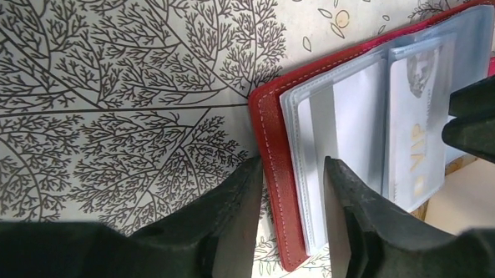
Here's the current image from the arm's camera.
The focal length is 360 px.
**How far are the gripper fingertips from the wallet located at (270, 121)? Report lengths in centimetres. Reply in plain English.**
The distance from the fingertips to the wallet located at (270, 121) is 2.4 centimetres.

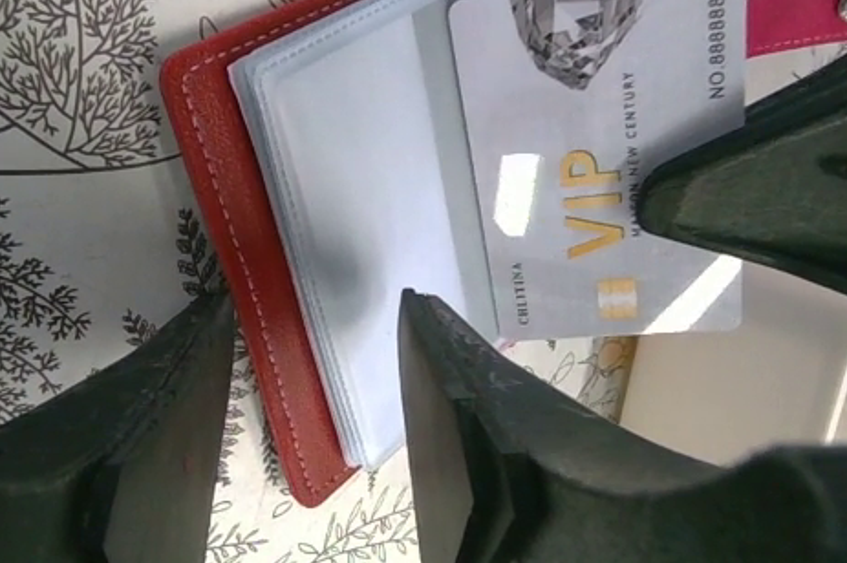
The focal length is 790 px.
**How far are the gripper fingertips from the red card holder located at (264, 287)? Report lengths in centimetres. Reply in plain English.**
The distance from the fingertips to the red card holder located at (264, 287) is 1.2 centimetres.

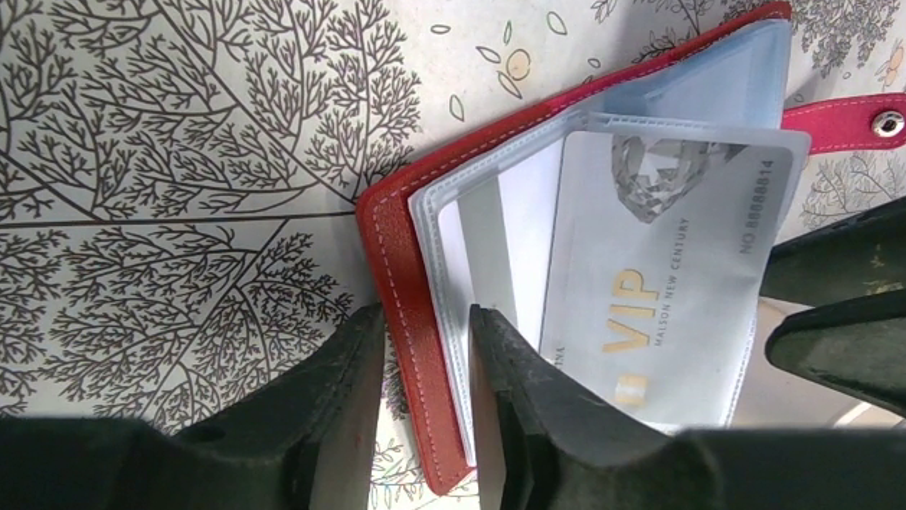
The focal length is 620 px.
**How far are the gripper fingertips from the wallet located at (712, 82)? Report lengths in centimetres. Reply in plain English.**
The distance from the fingertips to the wallet located at (712, 82) is 11.0 centimetres.

